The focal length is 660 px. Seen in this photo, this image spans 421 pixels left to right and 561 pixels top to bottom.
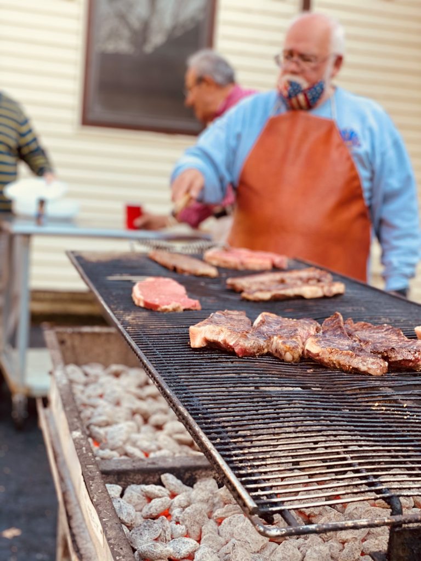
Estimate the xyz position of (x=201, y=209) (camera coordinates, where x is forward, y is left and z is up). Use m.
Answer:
(5.62, 0.08, 0.60)

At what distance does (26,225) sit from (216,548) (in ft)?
12.2

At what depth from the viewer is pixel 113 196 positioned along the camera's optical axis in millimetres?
8414

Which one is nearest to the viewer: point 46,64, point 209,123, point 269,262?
point 269,262

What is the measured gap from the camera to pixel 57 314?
341 inches

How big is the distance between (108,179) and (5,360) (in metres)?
3.14

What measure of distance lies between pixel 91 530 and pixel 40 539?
81.7 inches

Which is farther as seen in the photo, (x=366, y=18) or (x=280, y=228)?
(x=366, y=18)

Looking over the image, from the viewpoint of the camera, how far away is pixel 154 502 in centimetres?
226

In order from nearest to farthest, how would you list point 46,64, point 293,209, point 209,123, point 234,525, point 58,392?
point 234,525
point 58,392
point 293,209
point 209,123
point 46,64

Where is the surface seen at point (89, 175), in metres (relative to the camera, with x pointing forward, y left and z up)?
(8.30, 1.51, 1.32)

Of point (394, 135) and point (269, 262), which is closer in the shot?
point (269, 262)

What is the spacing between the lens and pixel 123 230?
5445 mm

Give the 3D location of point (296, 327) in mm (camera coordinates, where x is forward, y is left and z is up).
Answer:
(2367, -306, -169)

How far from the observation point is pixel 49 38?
25.8 ft

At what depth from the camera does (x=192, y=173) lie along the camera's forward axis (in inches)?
161

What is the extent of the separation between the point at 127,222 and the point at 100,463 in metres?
3.47

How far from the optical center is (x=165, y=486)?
245 centimetres

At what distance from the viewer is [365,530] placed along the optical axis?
6.68 ft

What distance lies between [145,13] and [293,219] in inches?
204

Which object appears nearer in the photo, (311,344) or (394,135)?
(311,344)

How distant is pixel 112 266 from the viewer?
340cm

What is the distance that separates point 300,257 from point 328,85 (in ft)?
3.68
